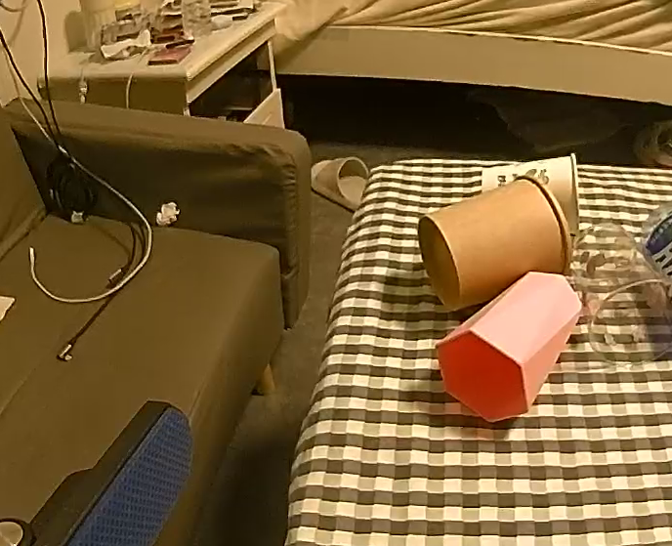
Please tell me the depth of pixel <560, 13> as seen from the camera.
1.274 m.
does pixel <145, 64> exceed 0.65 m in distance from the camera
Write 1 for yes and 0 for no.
1
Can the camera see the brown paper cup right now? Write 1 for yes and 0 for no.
1
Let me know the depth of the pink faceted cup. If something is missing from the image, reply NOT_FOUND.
0.332 m.
